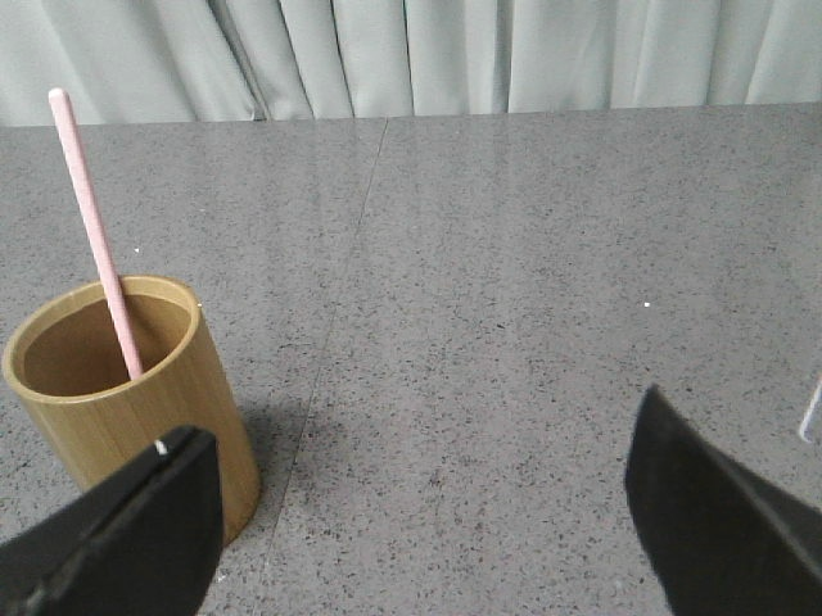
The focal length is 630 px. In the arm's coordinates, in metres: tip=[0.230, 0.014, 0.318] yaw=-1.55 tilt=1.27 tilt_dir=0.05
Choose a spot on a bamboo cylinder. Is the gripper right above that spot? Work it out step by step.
Bamboo cylinder: at (98, 417)
Spot straight below the gripper: below the picture
Offset right in the picture ≈ -0.135 m
Offset up in the picture ≈ 0.098 m
Picture right, in the arm's axes = (cos(yaw), sin(yaw)) = (cos(-1.55), sin(-1.55)) = (0.021, -1.000)
Picture up, in the arm's axes = (-sin(yaw), cos(yaw)) = (1.000, 0.021)
Move = offset right · picture right + offset up · picture up = -0.135 · (0.021, -1.000) + 0.098 · (1.000, 0.021) = (0.095, 0.137) m
Goal = tip + move = (0.230, 0.014) + (0.095, 0.137) = (0.325, 0.151) m
Length of the move = √(0.095² + 0.137²) = 0.167 m
Lined up (within 0.02 m)? 0.167 ≥ 0.02, so no
